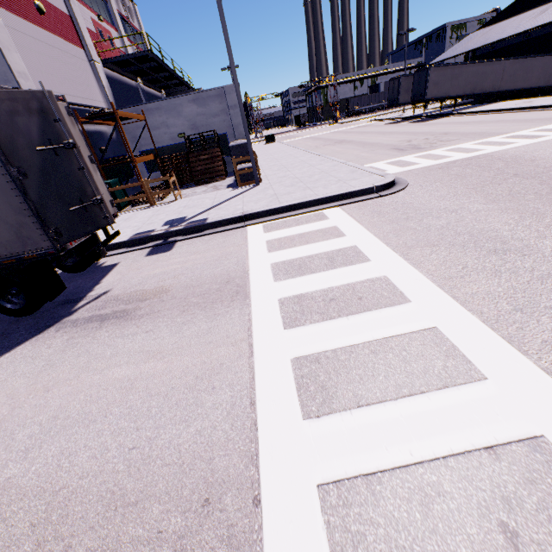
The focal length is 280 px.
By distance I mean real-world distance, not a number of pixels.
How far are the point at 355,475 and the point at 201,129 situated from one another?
20.6m

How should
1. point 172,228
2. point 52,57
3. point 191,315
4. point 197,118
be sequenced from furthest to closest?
point 197,118
point 52,57
point 172,228
point 191,315

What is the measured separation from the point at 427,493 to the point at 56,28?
21.5 metres

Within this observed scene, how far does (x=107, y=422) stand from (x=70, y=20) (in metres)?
21.6

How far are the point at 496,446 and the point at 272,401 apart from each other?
197 cm

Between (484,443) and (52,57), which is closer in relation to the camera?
(484,443)

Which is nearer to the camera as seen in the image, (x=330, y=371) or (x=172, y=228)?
(x=330, y=371)

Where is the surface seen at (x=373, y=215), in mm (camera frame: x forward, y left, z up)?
(7305, -2568, 1609)

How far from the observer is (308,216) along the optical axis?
8.27 metres

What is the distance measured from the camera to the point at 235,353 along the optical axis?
3725mm

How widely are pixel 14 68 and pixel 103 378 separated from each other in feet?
42.7

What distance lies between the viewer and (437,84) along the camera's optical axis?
27062 millimetres

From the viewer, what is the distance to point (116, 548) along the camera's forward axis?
6.93 ft

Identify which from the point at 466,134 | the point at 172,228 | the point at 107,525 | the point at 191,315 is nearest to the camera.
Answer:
the point at 107,525

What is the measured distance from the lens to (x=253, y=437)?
8.74 ft

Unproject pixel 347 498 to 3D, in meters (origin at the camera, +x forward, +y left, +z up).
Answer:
(2.11, -0.54, -1.70)

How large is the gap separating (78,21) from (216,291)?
20109 millimetres

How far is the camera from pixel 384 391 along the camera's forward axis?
2.83 meters

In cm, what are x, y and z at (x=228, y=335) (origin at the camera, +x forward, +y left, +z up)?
(407, 69, -88)

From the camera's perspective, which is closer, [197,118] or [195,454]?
[195,454]

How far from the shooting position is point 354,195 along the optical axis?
880 cm

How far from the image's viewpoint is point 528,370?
2734 mm

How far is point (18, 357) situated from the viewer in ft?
15.1
